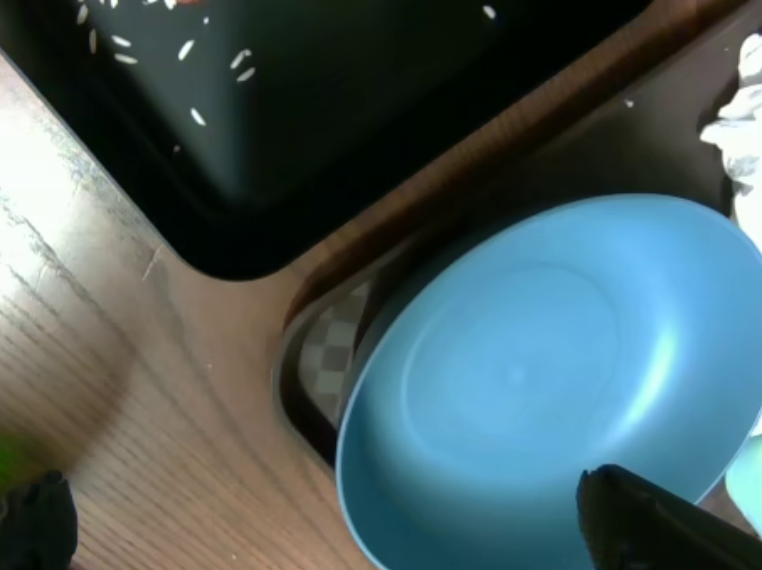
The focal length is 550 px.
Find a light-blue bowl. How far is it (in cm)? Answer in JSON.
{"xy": [576, 355], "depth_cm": 27.0}
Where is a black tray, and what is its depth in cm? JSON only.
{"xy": [396, 73], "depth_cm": 20.0}
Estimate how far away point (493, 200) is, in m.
0.23
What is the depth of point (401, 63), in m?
0.20
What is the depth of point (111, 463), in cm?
24.8
